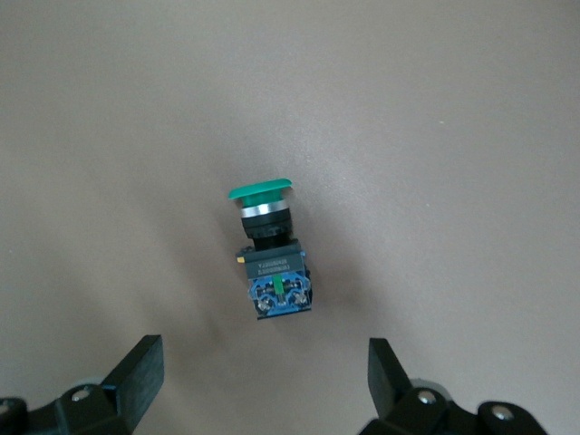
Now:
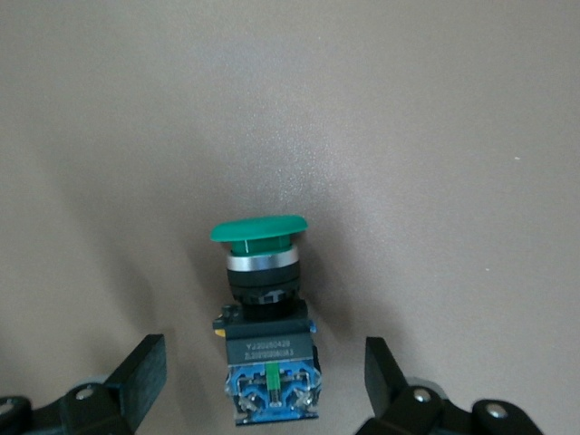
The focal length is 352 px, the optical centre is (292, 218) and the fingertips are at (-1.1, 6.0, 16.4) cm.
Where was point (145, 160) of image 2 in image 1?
[178, 154]
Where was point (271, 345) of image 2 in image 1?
[274, 263]
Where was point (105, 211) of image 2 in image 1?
[155, 192]
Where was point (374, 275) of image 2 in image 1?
[346, 216]
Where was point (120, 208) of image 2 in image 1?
[165, 189]
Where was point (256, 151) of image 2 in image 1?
[254, 139]
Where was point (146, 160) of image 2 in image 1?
[179, 154]
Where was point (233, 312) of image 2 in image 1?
[248, 249]
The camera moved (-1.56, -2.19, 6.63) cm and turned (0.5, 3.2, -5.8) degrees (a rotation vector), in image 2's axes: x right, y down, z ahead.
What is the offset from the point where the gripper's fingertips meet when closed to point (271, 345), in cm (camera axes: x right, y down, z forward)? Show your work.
In image 1: (274, 263)
Lens distortion: small
Corrected for the turn = (274, 263) rotated by (-0.5, -3.2, 5.8) degrees = (250, 263)
Disparity in y = 263 - 345 = -82 px
Pixels from centre = 263 - 218 = 45 px
Depth = (focal length * move down - pixels from centre * move ahead) / disparity = (352 * (-2.19) - 45 * 6.63) / (-82) = (-770.88 - 298.35) / (-82) = -1069.23 / (-82) = 13.0 cm
Right of the camera = (x - centre x) * depth / focal length = (271 - 292) * 13.0 / 352 = -0.8 cm
Down from the camera = (y - centre y) * depth / focal length = (345 - 218) * 13.0 / 352 = 4.7 cm
Offset = (right, down, depth) - fingertips = (-0.8, 4.7, 13.0) - (-1.1, 6.0, 16.4) = (0.3, -1.3, -3.4) cm
Would the fingertips close on that exact spot? maybe
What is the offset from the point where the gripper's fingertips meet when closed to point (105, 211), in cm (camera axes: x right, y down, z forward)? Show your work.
In image 1: (155, 192)
Lens distortion: small
Corrected for the turn = (155, 192) rotated by (-0.5, -3.2, 5.8) degrees = (135, 179)
Disparity in y = 179 - 211 = -32 px
Pixels from centre = 179 - 218 = -39 px
Depth = (focal length * move down - pixels from centre * move ahead) / disparity = (352 * (-2.19) - (-39) * 6.63) / (-32) = (-770.88 - (-258.57)) / (-32) = -512.31 / (-32) = 16.0 cm
Right of the camera = (x - centre x) * depth / focal length = (105 - 292) * 16.0 / 352 = -8.5 cm
Down from the camera = (y - centre y) * depth / focal length = (211 - 218) * 16.0 / 352 = -0.3 cm
Offset = (right, down, depth) - fingertips = (-8.5, -0.3, 16.0) - (-1.1, 6.0, 16.4) = (-7.4, -6.3, -0.4) cm
Would the fingertips close on that exact spot? no
